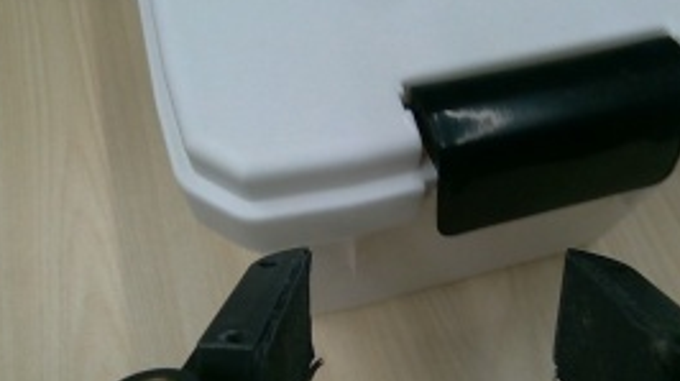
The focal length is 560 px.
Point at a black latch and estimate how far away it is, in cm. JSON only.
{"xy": [556, 134], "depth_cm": 12.8}
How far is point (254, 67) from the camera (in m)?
0.128
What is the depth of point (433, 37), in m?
0.134
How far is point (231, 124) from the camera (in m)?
0.123
